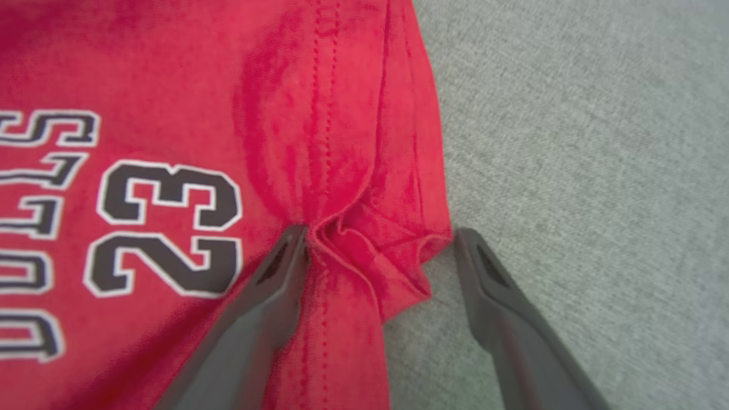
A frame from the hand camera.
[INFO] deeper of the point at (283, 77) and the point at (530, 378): the point at (283, 77)
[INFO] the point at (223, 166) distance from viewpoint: 92 mm
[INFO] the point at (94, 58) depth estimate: 93 mm
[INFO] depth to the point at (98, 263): 80 mm
